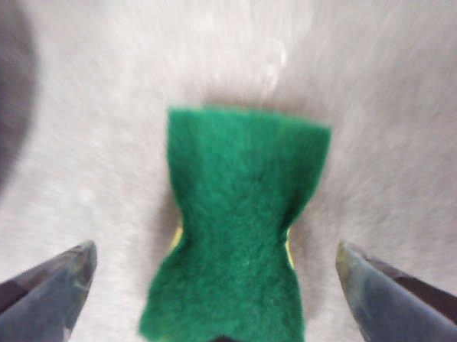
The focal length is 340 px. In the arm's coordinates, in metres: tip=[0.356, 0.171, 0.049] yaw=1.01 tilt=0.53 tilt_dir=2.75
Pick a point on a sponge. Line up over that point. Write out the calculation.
Sponge: at (234, 268)
Spot straight below the gripper: (218, 249)
Error right in the picture ≈ 0.006 m
Error up in the picture ≈ -0.008 m
Picture right, in the arm's axes = (cos(yaw), sin(yaw)) = (cos(1.01), sin(1.01)) = (0.532, 0.847)
Picture up, in the arm's axes = (-sin(yaw), cos(yaw)) = (-0.847, 0.532)
Move = error right * picture right + error up * picture up = 0.006 * (0.532, 0.847) + (-0.008) * (-0.847, 0.532) = (0.010, 0.001) m
Target = tip + move = (0.356, 0.171) + (0.010, 0.001) = (0.366, 0.172) m
Distance to move = sqrt(0.010^2 + 0.001^2) = 0.010 m
Lined up before the move (within 0.02 m)? 0.010 < 0.02, so yes
